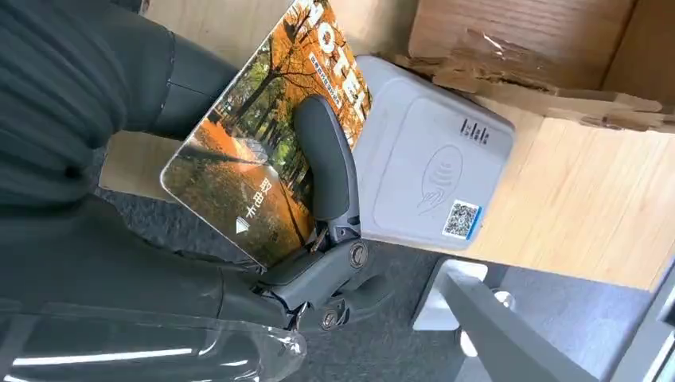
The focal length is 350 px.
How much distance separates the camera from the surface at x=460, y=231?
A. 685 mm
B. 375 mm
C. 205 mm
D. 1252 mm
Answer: C.
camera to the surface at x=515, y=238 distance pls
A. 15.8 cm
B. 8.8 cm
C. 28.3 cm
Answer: C.
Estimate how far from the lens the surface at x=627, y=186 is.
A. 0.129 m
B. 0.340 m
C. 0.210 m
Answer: B.
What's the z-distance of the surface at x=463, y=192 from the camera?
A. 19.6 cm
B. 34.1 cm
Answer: A.
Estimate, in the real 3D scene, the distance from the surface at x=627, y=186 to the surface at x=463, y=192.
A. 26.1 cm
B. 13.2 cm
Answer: A.
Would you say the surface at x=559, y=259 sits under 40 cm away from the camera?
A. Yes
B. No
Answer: A.
